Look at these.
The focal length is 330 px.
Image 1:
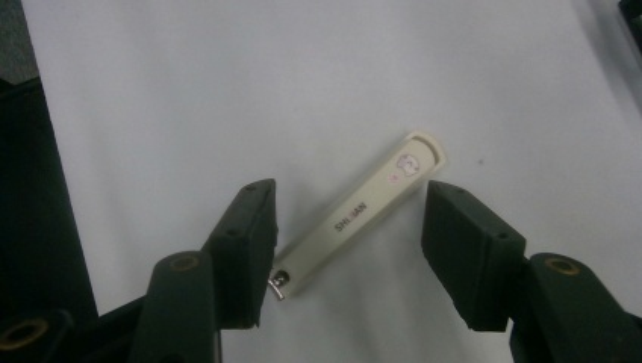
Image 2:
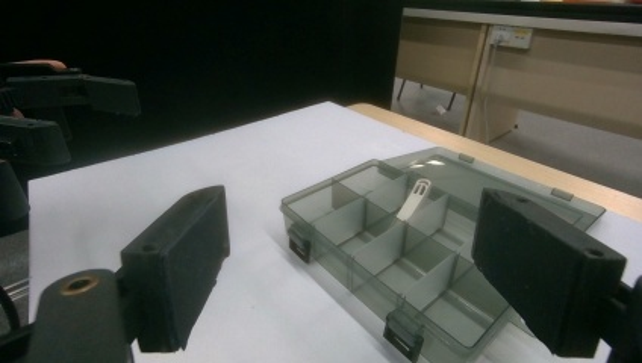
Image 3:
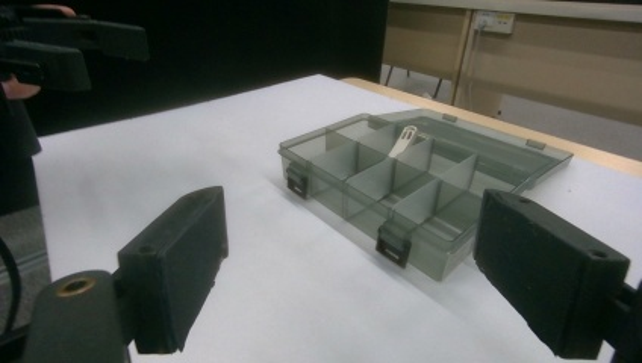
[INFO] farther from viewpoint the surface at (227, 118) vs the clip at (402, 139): the surface at (227, 118)
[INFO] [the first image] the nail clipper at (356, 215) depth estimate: 100 mm
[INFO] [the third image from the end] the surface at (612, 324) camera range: 50 mm
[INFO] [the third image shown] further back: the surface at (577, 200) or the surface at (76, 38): the surface at (577, 200)
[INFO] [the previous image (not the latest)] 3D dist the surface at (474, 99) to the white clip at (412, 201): 1527 mm
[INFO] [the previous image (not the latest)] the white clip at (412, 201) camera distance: 317 mm
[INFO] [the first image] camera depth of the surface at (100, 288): 119 mm
